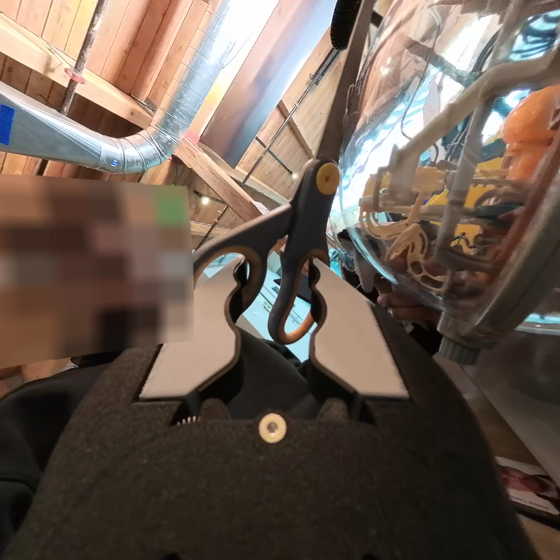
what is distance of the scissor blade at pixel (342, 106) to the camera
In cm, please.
12.7 cm.
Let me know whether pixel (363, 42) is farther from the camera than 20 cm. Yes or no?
No.
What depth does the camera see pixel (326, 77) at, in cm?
396.8 cm.
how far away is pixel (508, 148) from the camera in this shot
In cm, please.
7.4 cm.
